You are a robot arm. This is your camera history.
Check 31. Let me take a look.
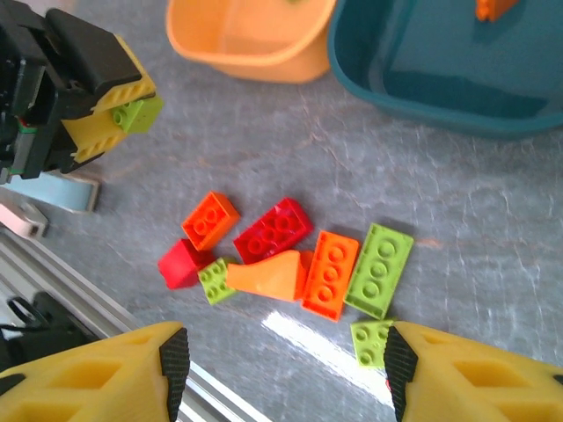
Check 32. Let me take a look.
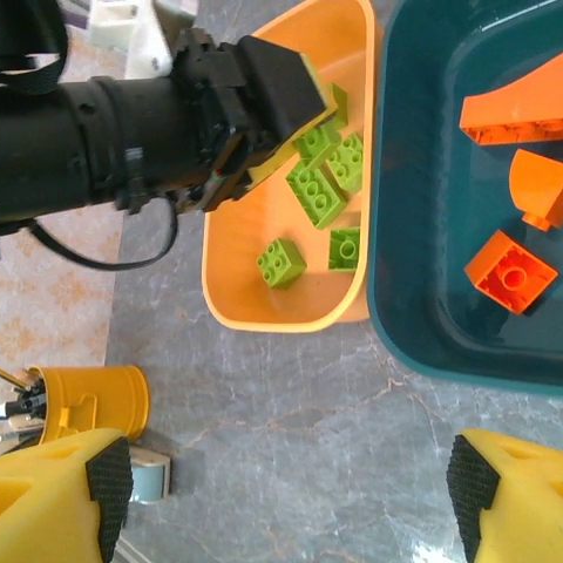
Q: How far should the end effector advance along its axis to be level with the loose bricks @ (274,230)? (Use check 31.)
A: 7.0 inches.
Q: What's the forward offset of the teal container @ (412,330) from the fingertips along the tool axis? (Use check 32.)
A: 6.3 inches.
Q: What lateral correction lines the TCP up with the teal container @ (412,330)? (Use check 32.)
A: Right: 2.9 inches.
